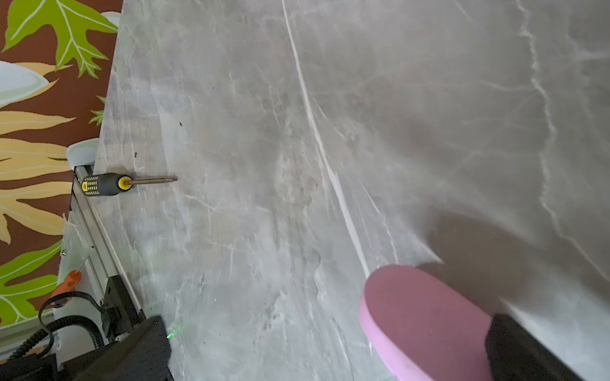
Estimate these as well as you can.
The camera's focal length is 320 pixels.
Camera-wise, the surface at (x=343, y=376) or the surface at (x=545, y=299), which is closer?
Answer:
The surface at (x=545, y=299) is closer to the camera.
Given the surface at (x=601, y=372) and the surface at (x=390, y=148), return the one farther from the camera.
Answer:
It's the surface at (x=390, y=148).
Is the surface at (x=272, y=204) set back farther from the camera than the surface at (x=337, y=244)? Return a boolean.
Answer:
True
